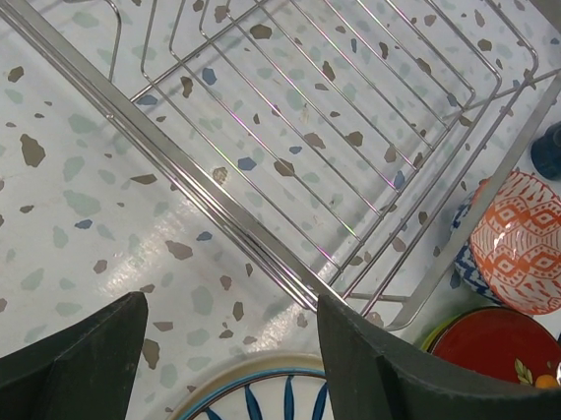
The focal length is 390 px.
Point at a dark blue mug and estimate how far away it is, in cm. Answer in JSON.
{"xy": [546, 148], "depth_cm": 38.8}
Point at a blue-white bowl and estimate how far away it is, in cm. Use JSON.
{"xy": [466, 265], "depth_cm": 30.0}
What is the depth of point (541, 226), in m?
0.34
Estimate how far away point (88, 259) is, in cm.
26.3
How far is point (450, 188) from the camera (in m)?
0.36
